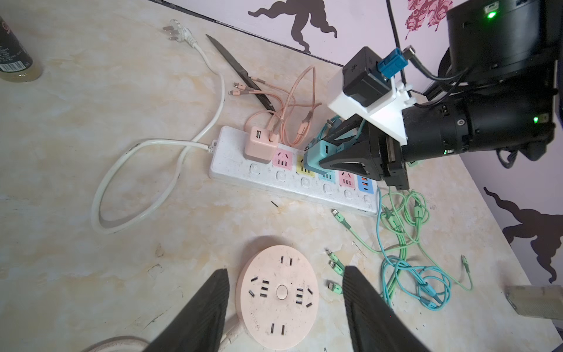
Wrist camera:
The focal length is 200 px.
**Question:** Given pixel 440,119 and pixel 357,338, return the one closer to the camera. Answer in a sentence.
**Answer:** I'd say pixel 357,338.

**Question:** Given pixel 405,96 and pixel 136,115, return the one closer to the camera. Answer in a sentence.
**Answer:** I'd say pixel 405,96.

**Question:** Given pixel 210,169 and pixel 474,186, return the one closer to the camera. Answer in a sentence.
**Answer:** I'd say pixel 210,169.

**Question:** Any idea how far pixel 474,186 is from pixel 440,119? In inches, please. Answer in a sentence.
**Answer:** It comes to 23.7 inches.

